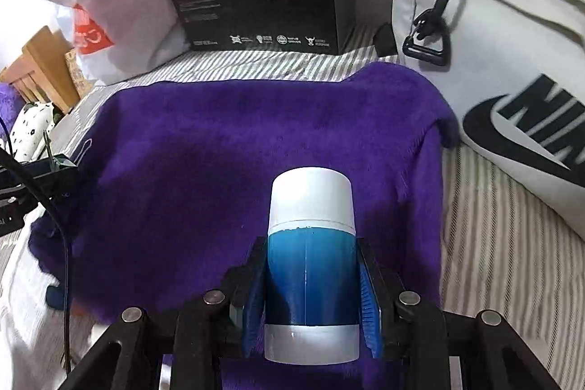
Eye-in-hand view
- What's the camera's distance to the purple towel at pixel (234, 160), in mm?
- 215 mm
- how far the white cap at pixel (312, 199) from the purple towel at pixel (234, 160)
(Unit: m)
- 0.131 m
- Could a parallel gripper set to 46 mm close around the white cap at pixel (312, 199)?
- yes
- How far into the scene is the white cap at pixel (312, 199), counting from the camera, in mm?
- 101 mm
